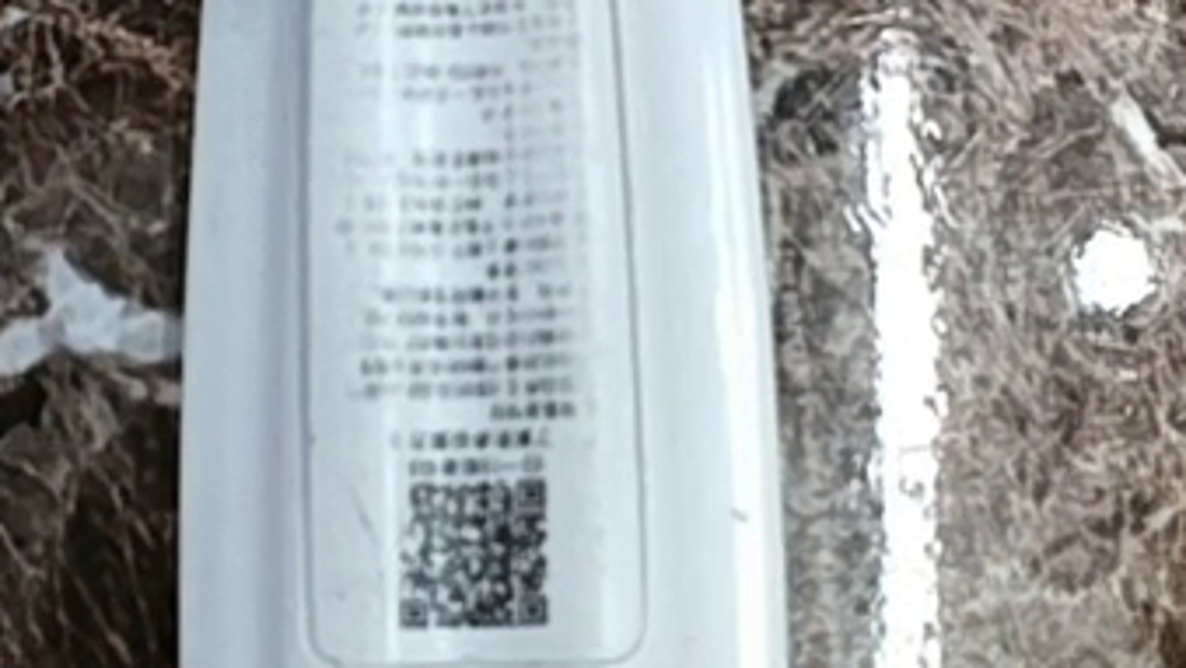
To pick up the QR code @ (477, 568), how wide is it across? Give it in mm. 10
